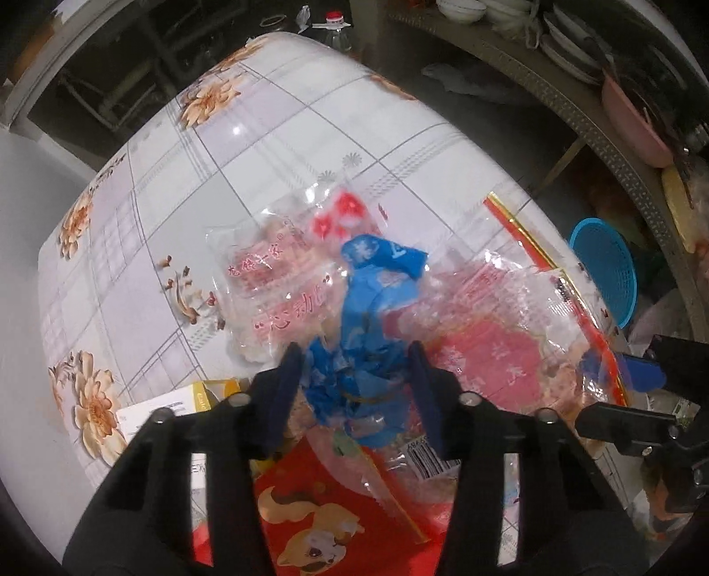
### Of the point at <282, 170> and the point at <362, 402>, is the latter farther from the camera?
no

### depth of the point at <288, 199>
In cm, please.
18.9 centimetres

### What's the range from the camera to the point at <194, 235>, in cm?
19.2 centimetres

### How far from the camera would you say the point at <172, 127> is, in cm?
23.4 centimetres

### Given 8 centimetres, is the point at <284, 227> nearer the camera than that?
no

